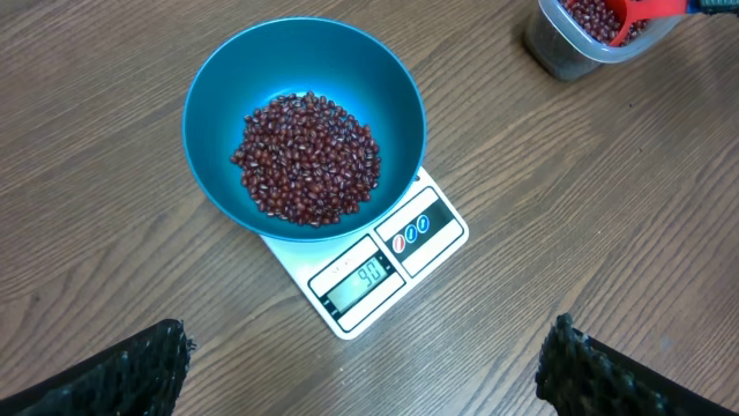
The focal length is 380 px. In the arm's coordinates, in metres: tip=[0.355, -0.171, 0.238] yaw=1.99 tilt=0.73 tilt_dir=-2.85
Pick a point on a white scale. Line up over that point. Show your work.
White scale: at (358, 270)
Spot straight below the gripper: (338, 319)
Error right in the picture ~ 0.016 m
Error up in the picture ~ 0.040 m
Picture right, in the arm's axes = (cos(yaw), sin(yaw)) = (cos(1.99), sin(1.99)) = (-0.407, 0.913)
Picture up, in the arm's axes = (-sin(yaw), cos(yaw)) = (-0.913, -0.407)
Move = error right * picture right + error up * picture up = 0.016 * (-0.407, 0.913) + 0.040 * (-0.913, -0.407) = (-0.043, -0.002) m
Goal = tip + move = (0.355, -0.171) + (-0.043, -0.002) = (0.312, -0.173) m
Distance to move = sqrt((-0.043)**2 + (-0.002)**2) = 0.043 m
Already lined up (within 0.02 m)? 0.043 >= 0.02, so no
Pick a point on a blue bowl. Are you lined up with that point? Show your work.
Blue bowl: at (296, 56)
Spot straight below the gripper: (338, 319)
Error right in the picture ~ -0.043 m
Error up in the picture ~ 0.205 m
Picture right, in the arm's axes = (cos(yaw), sin(yaw)) = (cos(1.99), sin(1.99)) = (-0.407, 0.913)
Picture up, in the arm's axes = (-sin(yaw), cos(yaw)) = (-0.913, -0.407)
Move = error right * picture right + error up * picture up = -0.043 * (-0.407, 0.913) + 0.205 * (-0.913, -0.407) = (-0.170, -0.123) m
Goal = tip + move = (0.355, -0.171) + (-0.170, -0.123) = (0.185, -0.294) m
Distance to move = sqrt((-0.170)**2 + (-0.123)**2) = 0.210 m
Lined up (within 0.02 m)? 0.210 >= 0.02, so no
